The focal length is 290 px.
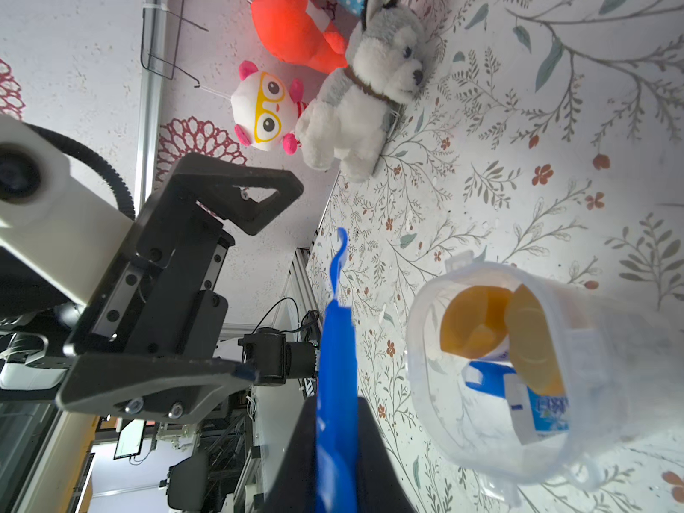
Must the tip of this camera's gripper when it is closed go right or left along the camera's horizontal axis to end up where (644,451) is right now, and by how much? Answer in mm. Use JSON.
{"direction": "right", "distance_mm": 178}

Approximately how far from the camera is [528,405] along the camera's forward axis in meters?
0.142

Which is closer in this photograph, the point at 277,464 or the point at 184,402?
the point at 184,402

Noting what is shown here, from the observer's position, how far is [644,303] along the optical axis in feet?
0.592

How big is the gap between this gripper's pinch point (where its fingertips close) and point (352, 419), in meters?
0.025

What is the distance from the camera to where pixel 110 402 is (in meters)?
0.115

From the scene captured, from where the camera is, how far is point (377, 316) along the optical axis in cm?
42.3

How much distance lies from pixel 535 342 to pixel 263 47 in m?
0.599

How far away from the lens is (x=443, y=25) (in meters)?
0.381

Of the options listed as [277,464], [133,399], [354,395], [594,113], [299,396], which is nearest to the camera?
[354,395]

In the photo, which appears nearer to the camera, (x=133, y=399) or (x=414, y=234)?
(x=133, y=399)

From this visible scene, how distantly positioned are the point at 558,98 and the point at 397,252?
0.225m

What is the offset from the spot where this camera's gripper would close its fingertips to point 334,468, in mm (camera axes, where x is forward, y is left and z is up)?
(-30, 0, 4)

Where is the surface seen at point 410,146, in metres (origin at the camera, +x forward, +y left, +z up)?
(0.409, -0.097, 0.146)

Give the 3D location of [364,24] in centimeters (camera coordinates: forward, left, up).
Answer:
(36.3, -2.8, 27.8)

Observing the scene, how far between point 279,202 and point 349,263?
0.350 m

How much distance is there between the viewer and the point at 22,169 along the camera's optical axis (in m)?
0.105

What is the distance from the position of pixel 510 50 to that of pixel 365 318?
13.85 inches

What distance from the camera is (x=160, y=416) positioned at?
139 mm

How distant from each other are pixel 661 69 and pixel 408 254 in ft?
0.828

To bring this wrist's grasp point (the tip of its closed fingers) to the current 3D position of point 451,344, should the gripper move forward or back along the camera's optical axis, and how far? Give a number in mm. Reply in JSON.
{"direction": "forward", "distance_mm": 58}

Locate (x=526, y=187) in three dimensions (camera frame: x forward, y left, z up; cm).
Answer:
(25.5, -16.2, 5.7)

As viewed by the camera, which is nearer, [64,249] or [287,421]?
[64,249]

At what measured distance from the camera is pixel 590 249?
0.681 feet

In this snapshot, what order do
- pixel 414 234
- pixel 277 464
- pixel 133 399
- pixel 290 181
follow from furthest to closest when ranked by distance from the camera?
pixel 277 464 > pixel 414 234 > pixel 290 181 > pixel 133 399

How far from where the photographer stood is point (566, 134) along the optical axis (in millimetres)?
231

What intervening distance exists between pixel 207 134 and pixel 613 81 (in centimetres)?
62.1
